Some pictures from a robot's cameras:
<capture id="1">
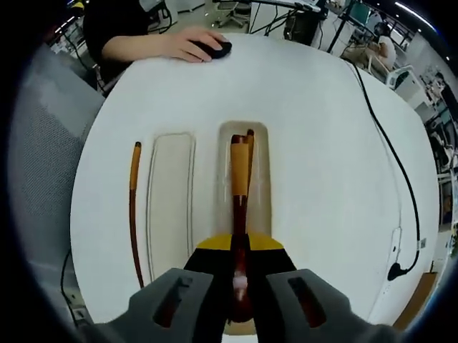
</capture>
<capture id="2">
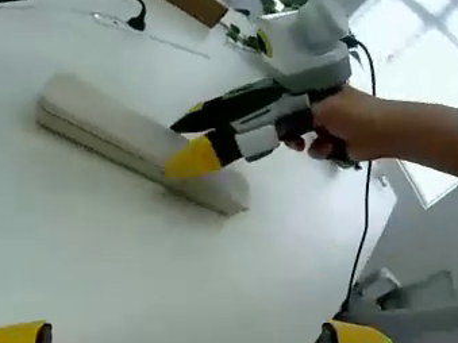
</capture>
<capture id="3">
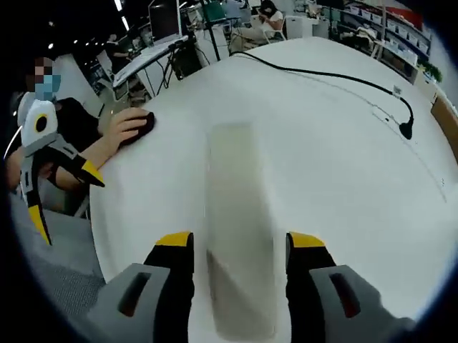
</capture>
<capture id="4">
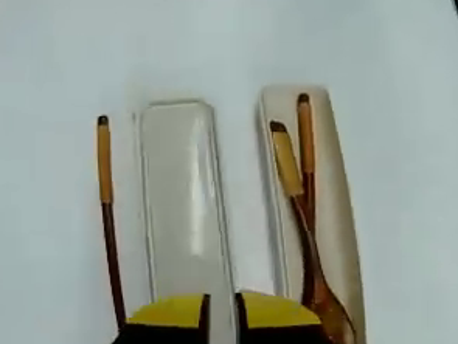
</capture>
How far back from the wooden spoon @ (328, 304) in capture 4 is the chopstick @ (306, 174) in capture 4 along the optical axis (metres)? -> The chopstick @ (306, 174) in capture 4 is 0.029 meters farther back.
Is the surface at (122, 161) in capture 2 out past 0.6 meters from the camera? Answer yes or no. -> No.
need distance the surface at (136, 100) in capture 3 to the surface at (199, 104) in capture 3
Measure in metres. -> Estimated: 2.704 meters.
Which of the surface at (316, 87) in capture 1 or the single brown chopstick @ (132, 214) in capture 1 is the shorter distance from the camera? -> The nearer one is the single brown chopstick @ (132, 214) in capture 1.
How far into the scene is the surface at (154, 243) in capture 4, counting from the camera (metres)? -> I'd say 0.201 meters.
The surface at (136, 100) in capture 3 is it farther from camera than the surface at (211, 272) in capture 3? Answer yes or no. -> Yes.
